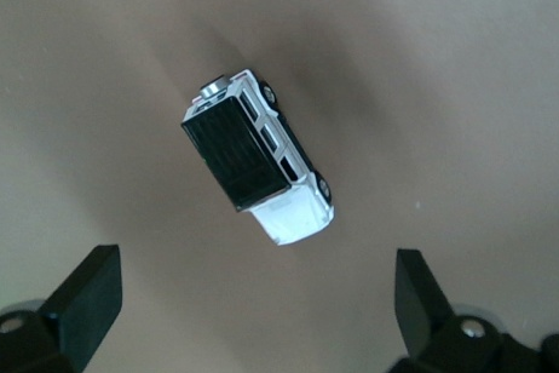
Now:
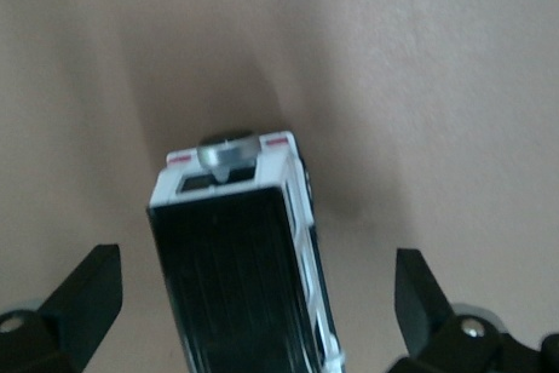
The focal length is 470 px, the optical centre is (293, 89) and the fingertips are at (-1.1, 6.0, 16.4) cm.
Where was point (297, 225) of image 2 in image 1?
[257, 113]
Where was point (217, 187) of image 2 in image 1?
[210, 105]
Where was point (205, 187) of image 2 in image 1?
[205, 106]
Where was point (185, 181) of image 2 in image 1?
[197, 108]
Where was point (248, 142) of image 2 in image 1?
[221, 80]
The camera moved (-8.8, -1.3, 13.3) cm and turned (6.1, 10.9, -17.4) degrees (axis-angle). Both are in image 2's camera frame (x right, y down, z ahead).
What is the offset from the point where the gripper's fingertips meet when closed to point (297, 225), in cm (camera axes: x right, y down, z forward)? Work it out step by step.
In image 1: (257, 113)
Lens distortion: small
Corrected for the turn = (257, 113) rotated by (-6.1, -10.9, 17.4) degrees = (151, 138)
Disparity in x = 151 − 297 = -146 px
Pixels from centre = 151 − 293 = -142 px
Depth = (focal length × move right − pixels from centre × move ahead) / disparity = (470 × (-8.8) − (-142) × 13.3) / (-146) = (-4136 − (-1888.6)) / (-146) = -2247.4 / (-146) = 15.4 cm
Right of the camera = (x − centre x) × depth / focal length = (297 − 293) × 15.4 / 470 = 0.1 cm
Down from the camera = (y − centre y) × depth / focal length = (225 − 89) × 15.4 / 470 = 4.5 cm
From the fingertips = (right, down, depth) − fingertips = (0.1, 4.5, 15.4) − (-1.1, 6.0, 16.4) = (1.2, -1.5, -1.0) cm
Is that point where the fingertips would close? maybe
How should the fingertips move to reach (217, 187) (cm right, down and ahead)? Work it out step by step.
In image 1: (210, 105)
Lens distortion: small
Corrected for the turn = (210, 105) rotated by (-6.1, -10.9, 17.4) degrees = (105, 116)
Disparity in x = 105 − 217 = -112 px
Pixels from centre = 105 − 293 = -188 px
Depth = (focal length × move right − pixels from centre × move ahead) / disparity = (470 × (-8.8) − (-188) × 13.3) / (-112) = (-4136 − (-2500.4)) / (-112) = -1635.6 / (-112) = 14.6 cm
Right of the camera = (x − centre x) × depth / focal length = (217 − 293) × 14.6 / 470 = -2.4 cm
Down from the camera = (y − centre y) × depth / focal length = (187 − 89) × 14.6 / 470 = 3.0 cm
From the fingertips = (right, down, depth) − fingertips = (-2.4, 3.0, 14.6) − (-1.1, 6.0, 16.4) = (-1.3, -3.0, -1.8) cm
Is that point where the fingertips would close? no
